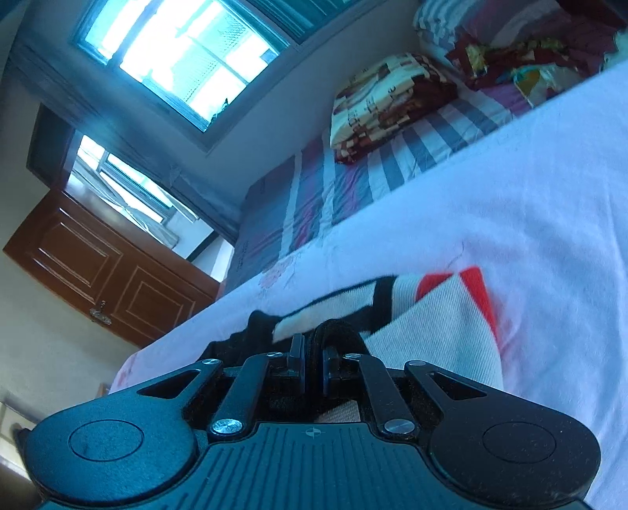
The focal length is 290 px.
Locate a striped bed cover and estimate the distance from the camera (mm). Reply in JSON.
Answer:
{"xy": [392, 172], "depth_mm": 807}

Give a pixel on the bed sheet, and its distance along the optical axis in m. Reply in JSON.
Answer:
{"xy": [529, 204], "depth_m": 0.162}

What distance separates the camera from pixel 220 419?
0.057m

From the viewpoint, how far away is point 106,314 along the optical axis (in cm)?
176.2

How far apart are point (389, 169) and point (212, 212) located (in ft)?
4.190

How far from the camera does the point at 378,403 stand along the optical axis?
0.209 ft

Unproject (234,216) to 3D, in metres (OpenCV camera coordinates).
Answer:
(-0.515, -0.348, 1.810)

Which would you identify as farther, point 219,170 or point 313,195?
point 219,170

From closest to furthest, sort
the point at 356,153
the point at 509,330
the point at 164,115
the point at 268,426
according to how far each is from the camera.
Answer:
the point at 268,426 → the point at 509,330 → the point at 356,153 → the point at 164,115

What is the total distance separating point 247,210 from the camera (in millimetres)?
1578

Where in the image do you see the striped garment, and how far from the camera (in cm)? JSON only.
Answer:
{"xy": [439, 314], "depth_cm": 16.4}

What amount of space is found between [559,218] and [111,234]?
2651 mm

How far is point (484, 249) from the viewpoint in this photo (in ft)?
0.572

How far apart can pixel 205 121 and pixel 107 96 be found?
0.722 metres

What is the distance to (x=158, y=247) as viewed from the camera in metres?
2.326

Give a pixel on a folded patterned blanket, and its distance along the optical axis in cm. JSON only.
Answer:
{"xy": [388, 102], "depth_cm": 82.6}

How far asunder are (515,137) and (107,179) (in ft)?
14.217

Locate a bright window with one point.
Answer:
(188, 59)

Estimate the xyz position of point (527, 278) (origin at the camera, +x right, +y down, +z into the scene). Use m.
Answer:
(0.130, 0.005, 0.143)

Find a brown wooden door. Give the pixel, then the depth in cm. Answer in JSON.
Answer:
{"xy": [102, 270], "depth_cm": 184.4}

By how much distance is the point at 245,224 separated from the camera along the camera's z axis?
1496mm

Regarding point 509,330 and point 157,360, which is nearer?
point 509,330

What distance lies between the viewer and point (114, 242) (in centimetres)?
200.0
